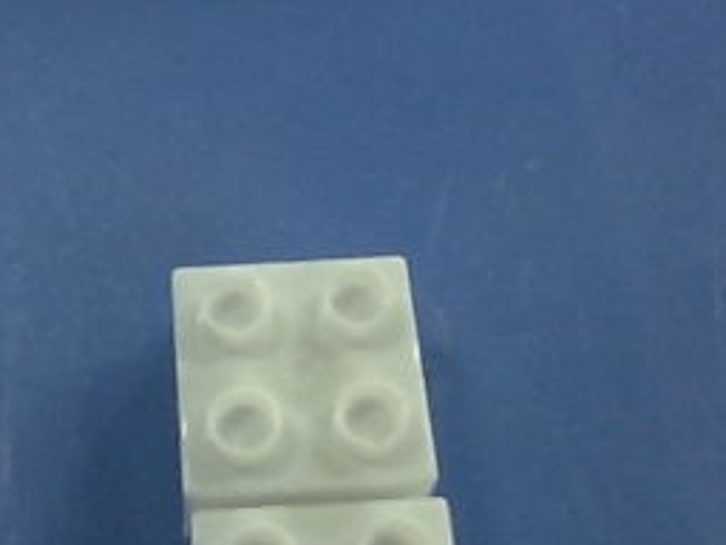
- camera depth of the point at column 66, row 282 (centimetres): 19.5
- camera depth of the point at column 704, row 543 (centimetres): 18.8
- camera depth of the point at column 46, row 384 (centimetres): 18.8
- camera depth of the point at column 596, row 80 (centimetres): 22.3
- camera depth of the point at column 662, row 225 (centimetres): 21.1
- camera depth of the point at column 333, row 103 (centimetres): 21.5
